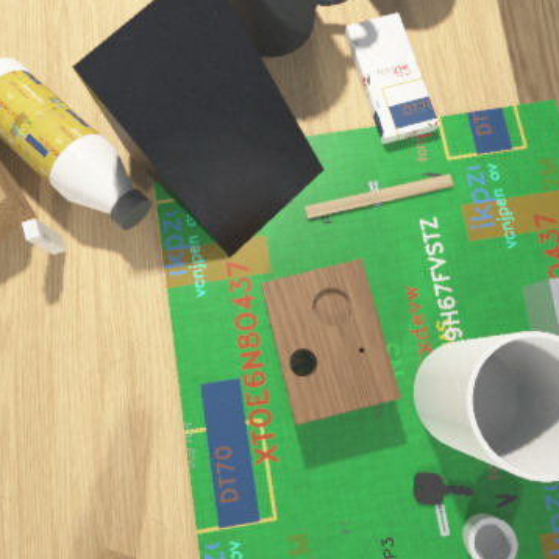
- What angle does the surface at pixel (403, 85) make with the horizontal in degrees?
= 0
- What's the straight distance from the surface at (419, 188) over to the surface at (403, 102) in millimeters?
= 72
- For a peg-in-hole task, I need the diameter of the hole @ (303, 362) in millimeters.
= 20
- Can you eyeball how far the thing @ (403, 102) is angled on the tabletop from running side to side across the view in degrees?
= 74
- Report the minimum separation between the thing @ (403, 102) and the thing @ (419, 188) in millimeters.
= 38
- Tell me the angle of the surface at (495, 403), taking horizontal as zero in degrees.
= 0
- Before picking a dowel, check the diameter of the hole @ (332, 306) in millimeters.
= 28
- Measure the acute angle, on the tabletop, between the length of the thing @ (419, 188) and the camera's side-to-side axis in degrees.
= 13
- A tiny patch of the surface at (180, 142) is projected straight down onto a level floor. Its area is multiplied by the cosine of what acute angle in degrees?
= 47
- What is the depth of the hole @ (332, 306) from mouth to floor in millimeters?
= 4
